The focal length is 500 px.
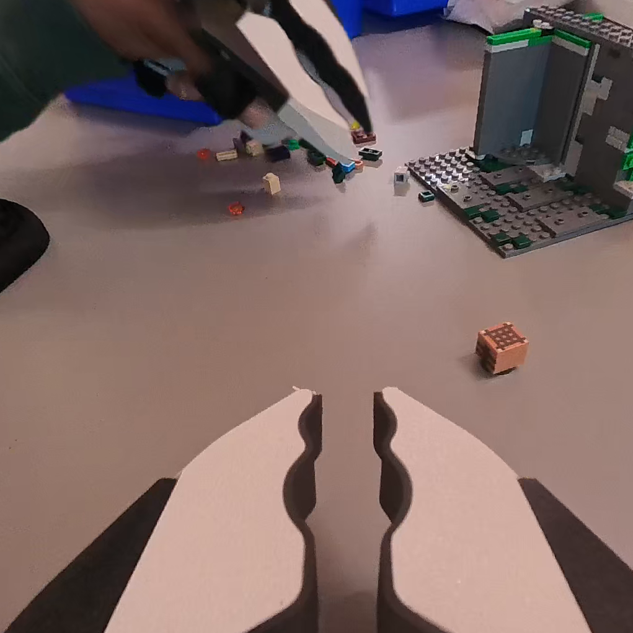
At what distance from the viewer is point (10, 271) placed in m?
0.322

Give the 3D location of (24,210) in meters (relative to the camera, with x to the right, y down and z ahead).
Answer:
(-0.184, -0.058, 0.357)

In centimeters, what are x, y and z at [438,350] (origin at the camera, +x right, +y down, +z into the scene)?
(5.9, 2.0, 23.7)

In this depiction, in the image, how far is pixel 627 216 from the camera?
302mm

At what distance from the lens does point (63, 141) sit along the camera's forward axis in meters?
0.488

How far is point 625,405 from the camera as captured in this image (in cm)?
19.8

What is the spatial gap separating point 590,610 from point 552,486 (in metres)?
0.126

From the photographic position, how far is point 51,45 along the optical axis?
0.337 meters

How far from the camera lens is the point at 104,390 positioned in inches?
9.49

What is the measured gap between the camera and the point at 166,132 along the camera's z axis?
1.578 feet

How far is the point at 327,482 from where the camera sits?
186 mm

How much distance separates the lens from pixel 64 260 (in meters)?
0.337

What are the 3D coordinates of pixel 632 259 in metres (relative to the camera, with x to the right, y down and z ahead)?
(0.174, -0.026, 0.276)
